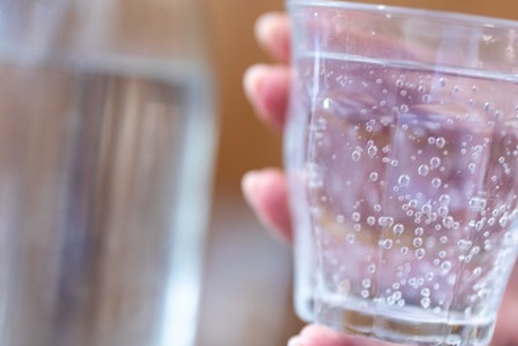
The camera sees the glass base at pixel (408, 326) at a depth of 0.43m.
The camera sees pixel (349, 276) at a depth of 0.44m.
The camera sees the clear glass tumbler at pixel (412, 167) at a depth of 0.42m.
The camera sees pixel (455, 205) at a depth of 0.42m.
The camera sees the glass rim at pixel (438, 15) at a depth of 0.41m.
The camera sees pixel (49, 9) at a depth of 0.59m.
